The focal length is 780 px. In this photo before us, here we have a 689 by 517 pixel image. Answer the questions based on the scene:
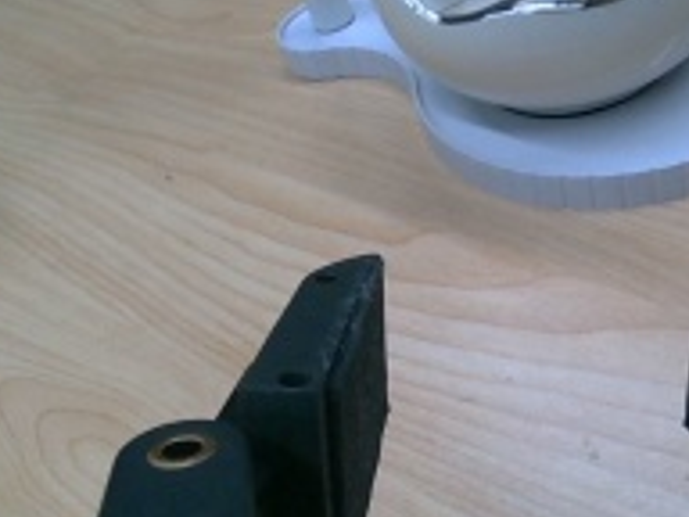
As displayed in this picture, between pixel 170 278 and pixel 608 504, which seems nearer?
pixel 608 504

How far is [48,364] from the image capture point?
302mm

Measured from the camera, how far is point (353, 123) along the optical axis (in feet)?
1.144

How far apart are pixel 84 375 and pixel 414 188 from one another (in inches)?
5.38

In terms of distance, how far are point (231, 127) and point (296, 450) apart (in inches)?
12.44

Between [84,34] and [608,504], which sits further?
[84,34]

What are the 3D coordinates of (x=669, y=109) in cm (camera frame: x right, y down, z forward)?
(11.5, -5.3, 26.4)

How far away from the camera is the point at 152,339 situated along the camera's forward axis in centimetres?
29.3

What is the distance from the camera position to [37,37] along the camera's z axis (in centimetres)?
52.7

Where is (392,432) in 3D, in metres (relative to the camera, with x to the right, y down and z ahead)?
(0.015, 0.051, 0.229)

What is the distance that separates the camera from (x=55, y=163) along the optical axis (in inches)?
15.97

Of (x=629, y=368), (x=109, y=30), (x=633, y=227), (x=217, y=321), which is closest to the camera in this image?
(x=629, y=368)

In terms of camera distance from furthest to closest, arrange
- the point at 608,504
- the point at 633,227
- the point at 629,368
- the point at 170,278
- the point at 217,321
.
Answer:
the point at 170,278, the point at 217,321, the point at 633,227, the point at 629,368, the point at 608,504

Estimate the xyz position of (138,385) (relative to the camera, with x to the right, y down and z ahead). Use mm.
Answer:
(-69, 44, 279)

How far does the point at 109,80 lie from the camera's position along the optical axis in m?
0.453

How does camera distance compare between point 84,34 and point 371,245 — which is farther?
point 84,34

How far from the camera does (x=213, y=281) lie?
30.4cm

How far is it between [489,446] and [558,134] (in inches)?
4.77

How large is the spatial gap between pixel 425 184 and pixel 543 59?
0.079 meters

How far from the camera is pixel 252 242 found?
0.313 meters

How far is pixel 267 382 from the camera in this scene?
2.99 inches

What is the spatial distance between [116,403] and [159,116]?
17.6 centimetres

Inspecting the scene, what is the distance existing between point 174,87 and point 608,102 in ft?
0.793
